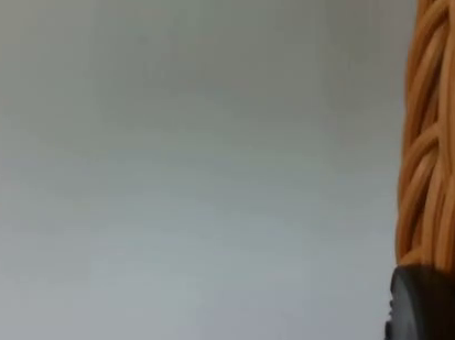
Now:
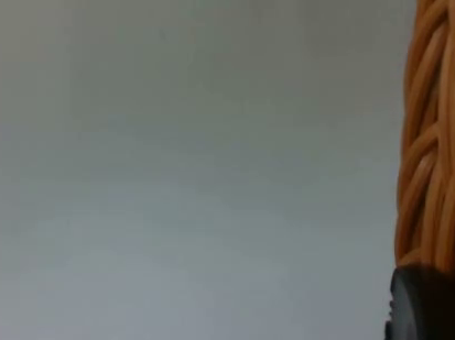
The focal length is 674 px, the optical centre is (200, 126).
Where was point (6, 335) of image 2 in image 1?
out of view
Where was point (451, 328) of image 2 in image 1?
on the gripper
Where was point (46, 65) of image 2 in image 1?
[29, 78]
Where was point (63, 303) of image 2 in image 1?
[52, 321]
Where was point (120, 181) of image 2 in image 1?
[110, 195]
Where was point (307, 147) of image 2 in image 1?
[310, 156]
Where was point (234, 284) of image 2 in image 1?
[233, 299]
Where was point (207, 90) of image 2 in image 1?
[201, 99]
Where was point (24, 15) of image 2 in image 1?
[4, 28]
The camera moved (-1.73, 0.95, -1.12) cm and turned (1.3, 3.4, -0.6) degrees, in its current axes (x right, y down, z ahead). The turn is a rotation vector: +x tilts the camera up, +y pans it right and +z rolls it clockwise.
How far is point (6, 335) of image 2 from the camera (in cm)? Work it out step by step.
Same point in image 1: out of view, so can't triangulate
Estimated depth ≈ 23.9 cm
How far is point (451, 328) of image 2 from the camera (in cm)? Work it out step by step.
Same point in image 1: it moves with the camera, so can't triangulate
Estimated depth ≈ 11.9 cm
